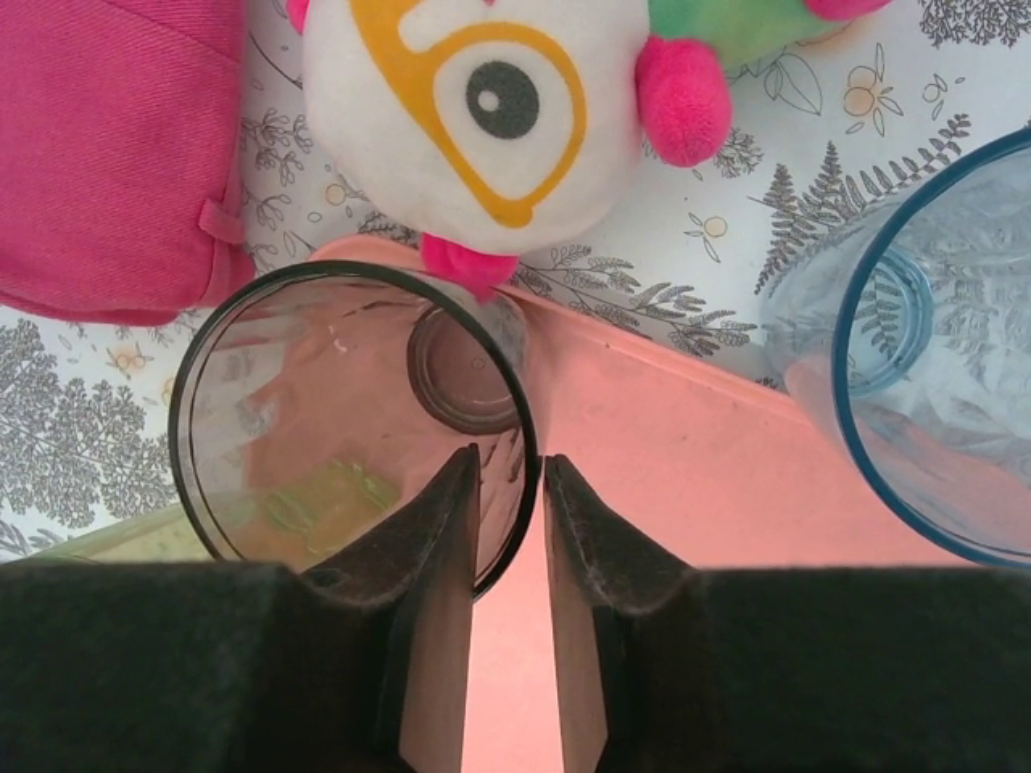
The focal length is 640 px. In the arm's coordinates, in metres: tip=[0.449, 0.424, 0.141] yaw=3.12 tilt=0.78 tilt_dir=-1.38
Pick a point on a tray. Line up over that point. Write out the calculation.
Tray: pixel (677, 483)
Spot straight below the gripper: (572, 398)
Error right in the image: about 0.044 m
Error up in the image: about -0.035 m
Image right, in the arm's axes = (cos(yaw), sin(yaw)) = (cos(3.12), sin(3.12)) = (-1.000, 0.022)
Image up, in the arm's axes = (-sin(yaw), cos(yaw)) = (-0.022, -1.000)
Move = error right * image right + error up * image up = 0.044 * (-1.000, 0.022) + (-0.035) * (-0.022, -1.000) = (-0.043, 0.036) m
Goal = tip + move = (0.449, 0.424) + (-0.043, 0.036) = (0.406, 0.460) m
Distance to move = sqrt((-0.043)^2 + 0.036^2) = 0.056 m
Lined up before moving (within 0.02 m)? 0.056 >= 0.02, so no
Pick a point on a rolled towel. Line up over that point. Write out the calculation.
Rolled towel: pixel (113, 145)
Spot straight below the gripper: (572, 398)
Error right in the image: about -0.157 m
Error up in the image: about 0.095 m
Image right, in the arm's axes = (cos(yaw), sin(yaw)) = (cos(3.12), sin(3.12)) = (-1.000, 0.022)
Image up, in the arm's axes = (-sin(yaw), cos(yaw)) = (-0.022, -1.000)
Move = error right * image right + error up * image up = -0.157 * (-1.000, 0.022) + 0.095 * (-0.022, -1.000) = (0.155, -0.098) m
Goal = tip + move = (0.449, 0.424) + (0.155, -0.098) = (0.604, 0.326) m
Distance to move = sqrt(0.155^2 + (-0.098)^2) = 0.183 m
Lined up before moving (within 0.02 m)? 0.183 >= 0.02, so no
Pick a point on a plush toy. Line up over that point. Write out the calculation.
Plush toy: pixel (484, 97)
Spot straight below the gripper: (572, 398)
Error right in the image: about -0.018 m
Error up in the image: about 0.098 m
Image right, in the arm's axes = (cos(yaw), sin(yaw)) = (cos(3.12), sin(3.12)) = (-1.000, 0.022)
Image up, in the arm's axes = (-sin(yaw), cos(yaw)) = (-0.022, -1.000)
Move = error right * image right + error up * image up = -0.018 * (-1.000, 0.022) + 0.098 * (-0.022, -1.000) = (0.016, -0.098) m
Goal = tip + move = (0.449, 0.424) + (0.016, -0.098) = (0.465, 0.326) m
Distance to move = sqrt(0.016^2 + (-0.098)^2) = 0.099 m
Lined up before moving (within 0.02 m)? 0.099 >= 0.02, so no
